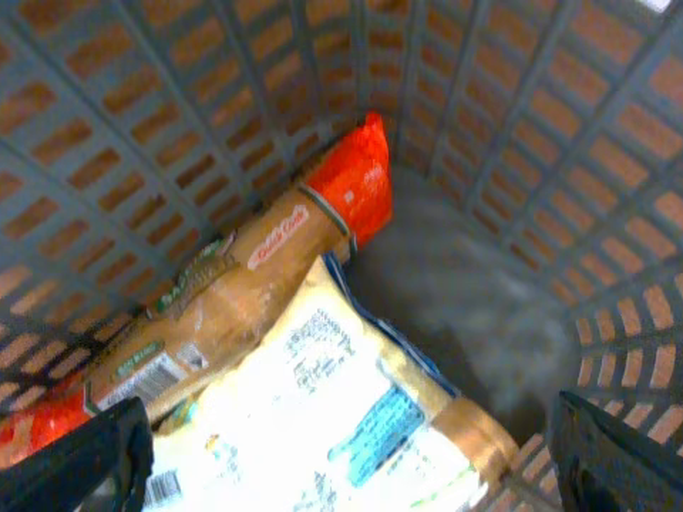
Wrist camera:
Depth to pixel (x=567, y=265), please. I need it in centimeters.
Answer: 27.9 cm
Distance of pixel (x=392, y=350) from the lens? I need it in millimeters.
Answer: 286 mm
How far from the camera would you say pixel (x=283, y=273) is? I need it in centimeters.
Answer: 28.8 cm
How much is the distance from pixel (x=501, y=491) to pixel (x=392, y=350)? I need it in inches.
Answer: 3.8 in
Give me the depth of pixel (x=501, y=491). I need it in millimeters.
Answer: 248 mm
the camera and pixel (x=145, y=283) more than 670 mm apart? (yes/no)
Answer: no
